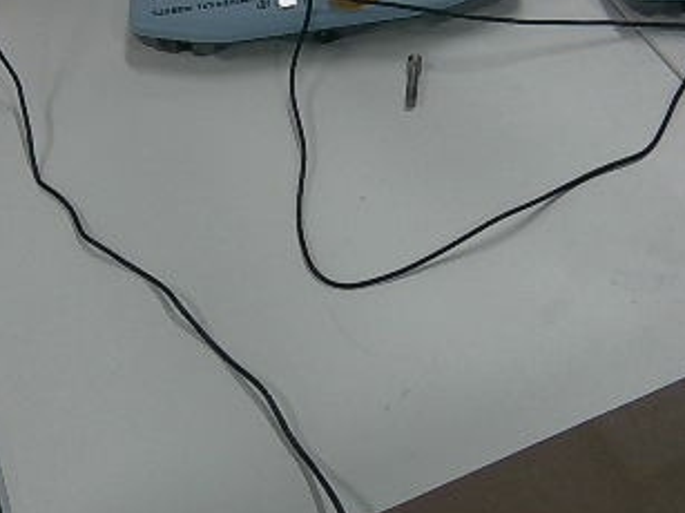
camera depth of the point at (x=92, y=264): 688 mm
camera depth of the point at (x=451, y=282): 641 mm
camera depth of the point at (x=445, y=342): 617 mm
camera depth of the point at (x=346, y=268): 657 mm
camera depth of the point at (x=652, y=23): 733 mm
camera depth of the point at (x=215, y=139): 733 mm
